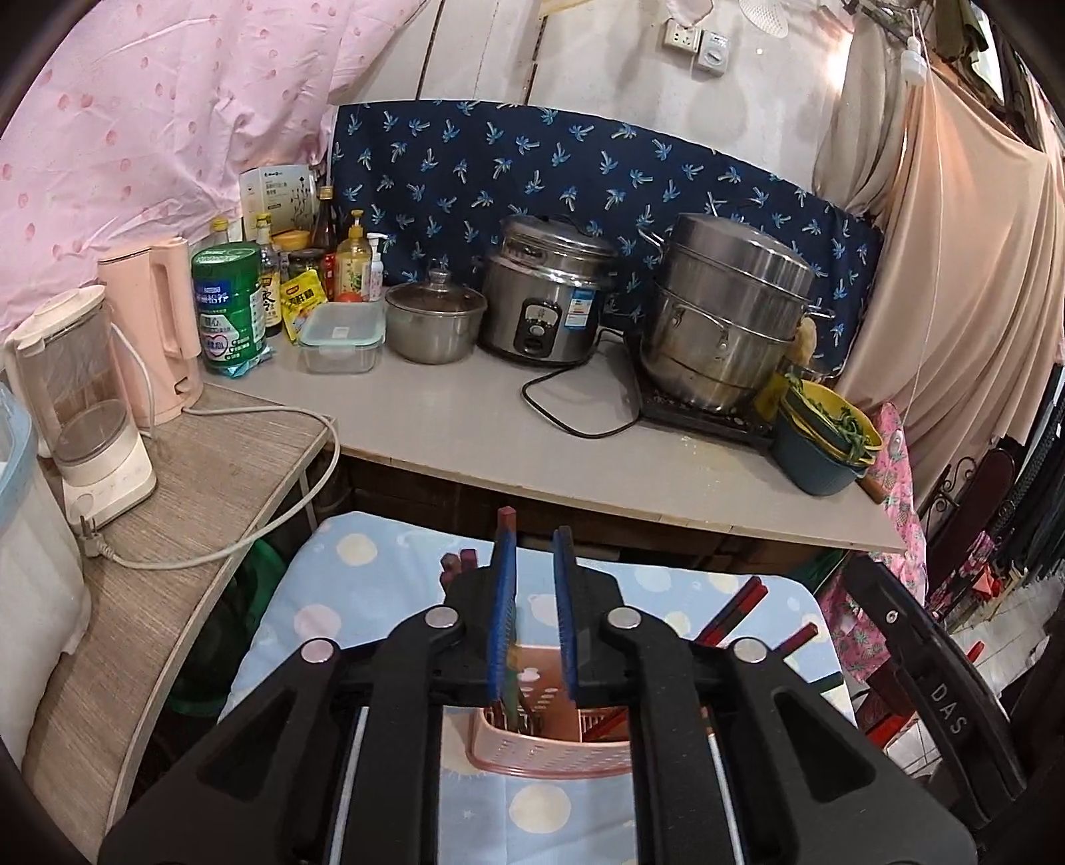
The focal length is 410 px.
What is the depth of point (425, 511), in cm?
67.4
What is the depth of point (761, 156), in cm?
78.9
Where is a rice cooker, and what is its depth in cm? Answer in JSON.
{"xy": [549, 277], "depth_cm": 67.1}
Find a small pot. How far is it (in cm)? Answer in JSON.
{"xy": [430, 319], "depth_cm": 66.3}
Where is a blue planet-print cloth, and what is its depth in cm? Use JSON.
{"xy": [367, 571], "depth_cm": 40.0}
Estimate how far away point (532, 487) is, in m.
0.513
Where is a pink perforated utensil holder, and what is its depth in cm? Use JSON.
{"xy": [556, 755], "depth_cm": 20.3}
